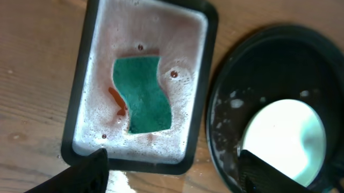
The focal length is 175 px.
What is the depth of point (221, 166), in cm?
31.3
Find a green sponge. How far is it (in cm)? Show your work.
Pixel: (142, 93)
Opposite edges: (133, 57), (150, 132)
Size in the image = √((150 − 133)² + (132 − 57)²) = 77 px
True size ≈ 11.3 cm
Depth = focal length × true size / size in the image = 175 × 11.3 / 77 = 25.7 cm
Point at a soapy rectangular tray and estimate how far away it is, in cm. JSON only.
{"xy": [210, 64], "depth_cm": 30.3}
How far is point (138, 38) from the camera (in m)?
0.272
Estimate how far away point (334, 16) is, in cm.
37.4
